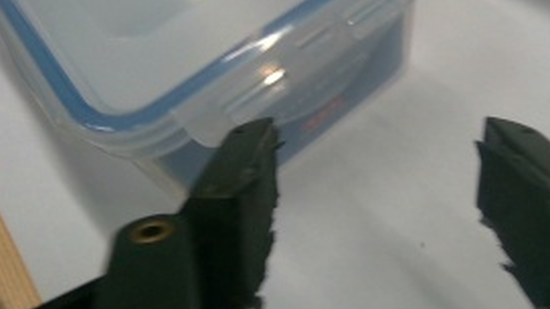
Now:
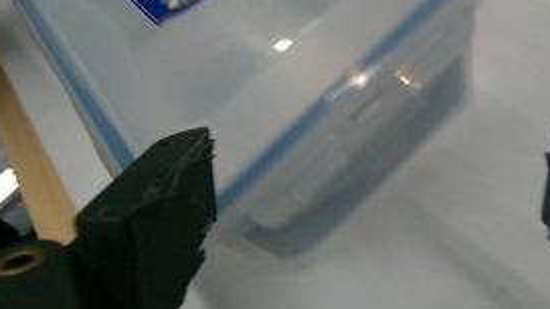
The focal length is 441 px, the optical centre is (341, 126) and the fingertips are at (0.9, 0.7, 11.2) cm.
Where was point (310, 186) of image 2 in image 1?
[248, 108]
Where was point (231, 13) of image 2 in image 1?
out of view
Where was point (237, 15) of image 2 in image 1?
out of view
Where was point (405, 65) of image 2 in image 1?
[354, 7]
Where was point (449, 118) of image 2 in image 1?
[386, 86]
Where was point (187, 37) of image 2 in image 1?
out of view
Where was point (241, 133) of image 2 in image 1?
[181, 50]
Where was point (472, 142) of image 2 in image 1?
[404, 111]
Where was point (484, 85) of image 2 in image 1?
[420, 61]
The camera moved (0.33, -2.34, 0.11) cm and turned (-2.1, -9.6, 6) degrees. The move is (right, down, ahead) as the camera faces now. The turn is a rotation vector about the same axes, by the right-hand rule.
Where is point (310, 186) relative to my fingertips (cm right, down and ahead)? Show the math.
Match in image 1: (248, 108)
Lens distortion: small
Without the rotation = (248, 108) rotated by (2.1, 9.6, -6) degrees = (321, 98)
Shift in y = 98 − 186 = -88 px
Pixels from centre = 98 − 126 = -28 px
Depth = (focal length × move down − pixels from centre × move ahead) ÷ shift = (441 × (-2.34) − (-28) × 0.11) ÷ (-88) = (-1031.94 − (-3.08)) ÷ (-88) = -1028.86 ÷ (-88) = 11.7 cm
Right of the camera = (x − centre x) × depth ÷ focal length = (310 − 341) × 11.7 ÷ 441 = -0.8 cm
Down from the camera = (y − centre y) × depth ÷ focal length = (186 − 126) × 11.7 ÷ 441 = 1.6 cm
From the fingertips = (right, down, depth) − fingertips = (-0.8, 1.6, 11.7) − (0.9, 0.7, 11.2) = (-1.7, 0.9, 0.5) cm
Between the fingers? maybe
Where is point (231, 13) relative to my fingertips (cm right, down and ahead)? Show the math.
Match in image 1: out of view, so can't triangulate
Depth ≈ 14.7 cm
Right of the camera = (x − centre x) × depth ÷ focal length = (231 − 341) × 14.7 ÷ 441 = -3.7 cm
Down from the camera = (y − centre y) × depth ÷ focal length = (13 − 126) × 14.7 ÷ 441 = -3.8 cm
From the fingertips = (right, down, depth) − fingertips = (-3.7, -3.8, 14.7) − (0.9, 0.7, 11.2) = (-4.6, -4.5, 3.5) cm
Between the fingers? no
